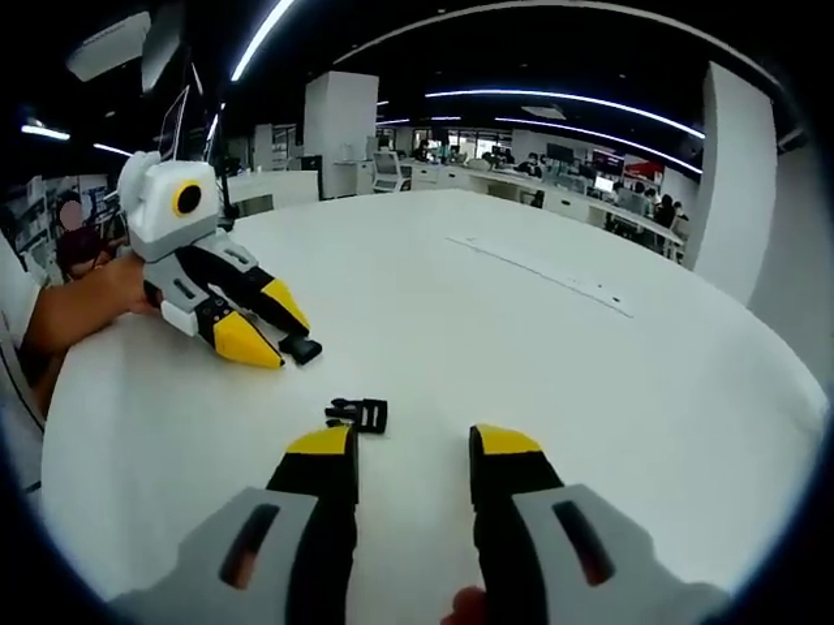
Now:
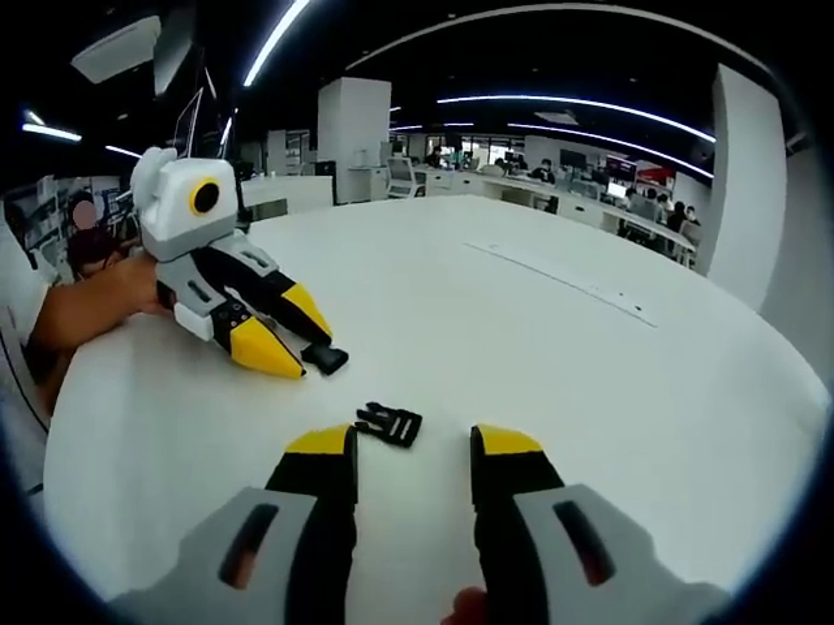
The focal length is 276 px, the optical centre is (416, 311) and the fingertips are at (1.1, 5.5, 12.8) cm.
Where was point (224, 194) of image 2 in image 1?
[206, 195]
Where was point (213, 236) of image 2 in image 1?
[196, 235]
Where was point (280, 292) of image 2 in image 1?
[260, 287]
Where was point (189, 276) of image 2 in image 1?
[174, 275]
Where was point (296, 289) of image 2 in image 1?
[275, 284]
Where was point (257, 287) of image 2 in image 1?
[238, 283]
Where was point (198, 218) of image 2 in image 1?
[181, 218]
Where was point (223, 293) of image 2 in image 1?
[206, 290]
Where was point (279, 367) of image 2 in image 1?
[259, 358]
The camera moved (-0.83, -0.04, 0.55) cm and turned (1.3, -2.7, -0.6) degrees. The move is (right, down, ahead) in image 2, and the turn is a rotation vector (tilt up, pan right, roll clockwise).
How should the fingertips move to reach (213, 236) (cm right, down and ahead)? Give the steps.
Same point in image 1: (196, 235)
Lens distortion: too large to triangulate
Estimated depth ~ 17.1 cm
Right of the camera ~ -16.3 cm
Down from the camera ~ -6.1 cm
From the fingertips = (right, down, depth) - fingertips = (-16.3, -6.1, 17.1) - (1.1, 5.5, 12.8) = (-17.4, -11.6, 4.3) cm
Between the fingers? no
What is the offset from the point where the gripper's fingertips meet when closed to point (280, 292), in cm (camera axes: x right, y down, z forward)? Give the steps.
Same point in image 1: (260, 287)
Lens distortion: too large to triangulate
Estimated depth ~ 18.2 cm
Right of the camera ~ -9.8 cm
Down from the camera ~ -1.4 cm
From the fingertips = (right, down, depth) - fingertips = (-9.8, -1.4, 18.2) - (1.1, 5.5, 12.8) = (-10.9, -6.9, 5.4) cm
Between the fingers? no
